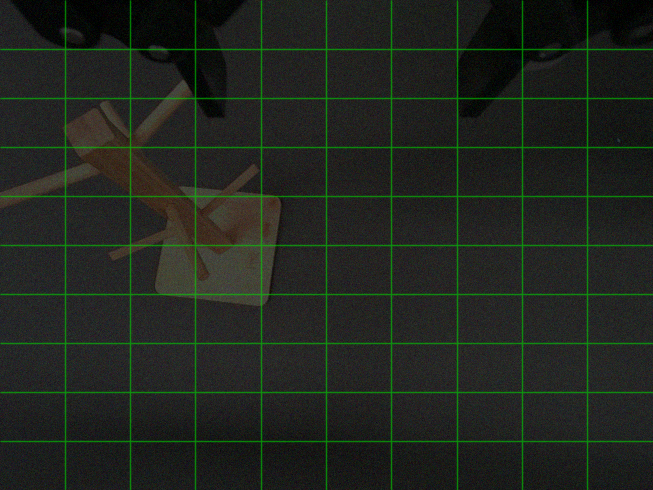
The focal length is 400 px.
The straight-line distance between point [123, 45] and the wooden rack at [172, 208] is 0.457 m.
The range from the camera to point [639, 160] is 0.593 m.
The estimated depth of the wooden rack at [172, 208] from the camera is 0.346 m.
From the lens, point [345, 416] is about 0.527 m away.
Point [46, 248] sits 0.576 m from the camera.
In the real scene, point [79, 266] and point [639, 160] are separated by 0.850 m, point to point.
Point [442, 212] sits 0.581 m from the camera.
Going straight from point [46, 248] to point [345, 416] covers 0.494 m.
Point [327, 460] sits 0.517 m from the camera.
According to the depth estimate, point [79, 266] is 0.570 m from the camera.
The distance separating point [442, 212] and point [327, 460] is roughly 0.378 m.
